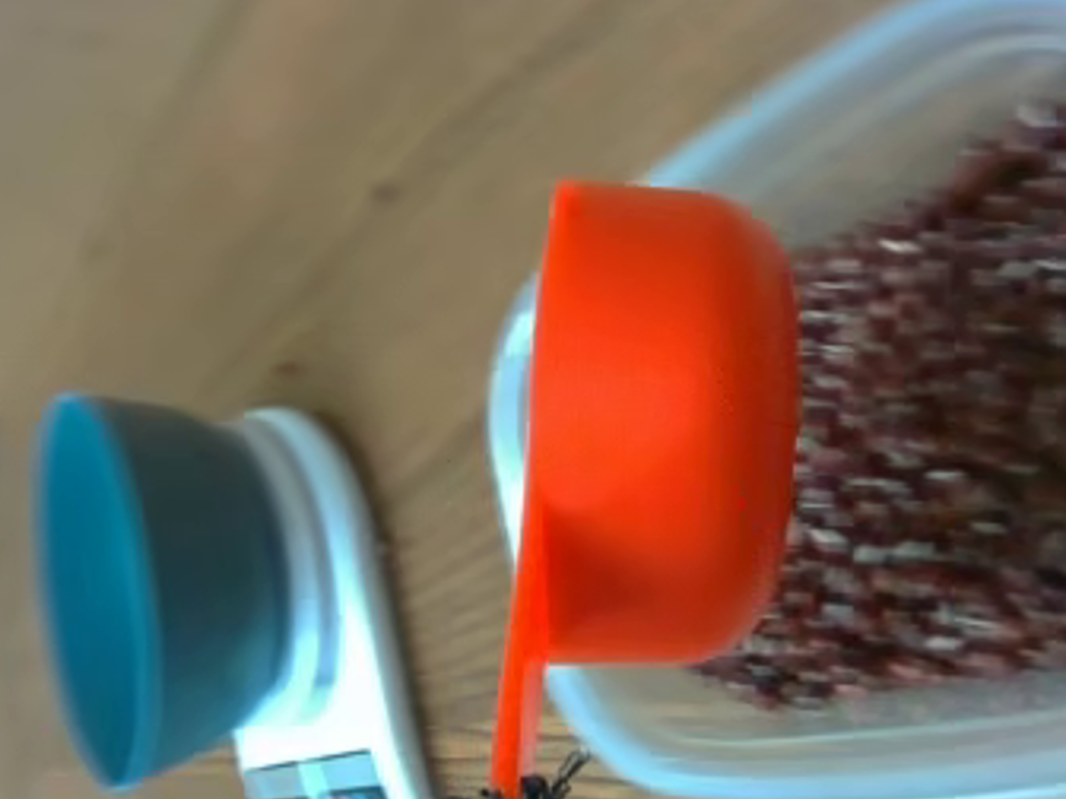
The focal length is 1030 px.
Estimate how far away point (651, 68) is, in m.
0.293
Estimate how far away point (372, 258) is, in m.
0.426
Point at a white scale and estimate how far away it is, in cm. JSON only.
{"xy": [328, 743], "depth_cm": 44.0}
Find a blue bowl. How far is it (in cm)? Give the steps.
Position in the image: (163, 569)
Edge pixels: (130, 403), (195, 752)
Apparent span = √((195 - 130)² + (752 - 403)²) = 355 px
Physical span ≈ 13.8 cm
Depth = focal length × physical span / apparent span = 1030 × 13.8 / 355 = 40.0 cm
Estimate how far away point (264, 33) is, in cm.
49.5
